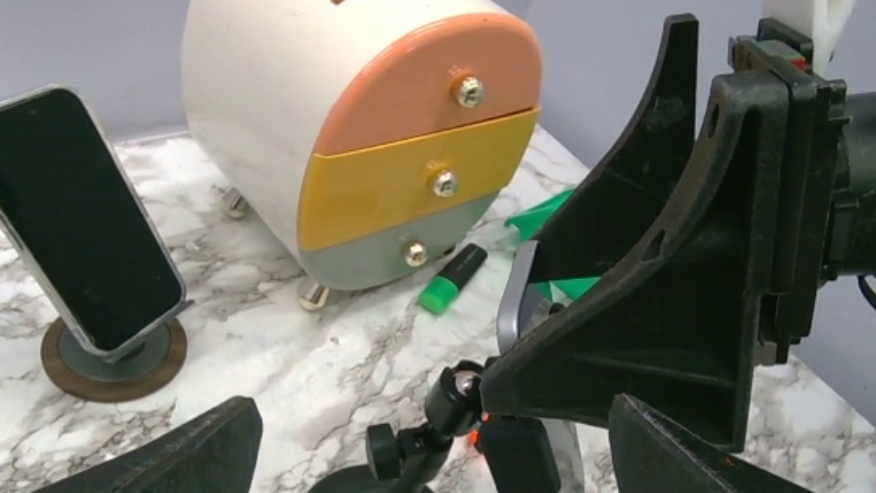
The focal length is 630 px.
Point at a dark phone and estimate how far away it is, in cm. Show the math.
Pixel: (36, 153)
Edge pixels: (5, 105), (149, 325)
Apparent size = √((149 - 5)² + (325 - 105)²) = 263 px
Physical size ≈ 14.4 cm
Distance = focal length · physical size / apparent size = 630 · 14.4 / 263 = 34.5 cm
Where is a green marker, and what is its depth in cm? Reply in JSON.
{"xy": [445, 287], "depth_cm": 58.1}
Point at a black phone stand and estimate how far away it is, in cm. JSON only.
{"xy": [94, 379], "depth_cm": 43.0}
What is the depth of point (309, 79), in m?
0.39
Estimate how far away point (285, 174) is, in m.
0.42
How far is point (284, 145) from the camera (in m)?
0.41
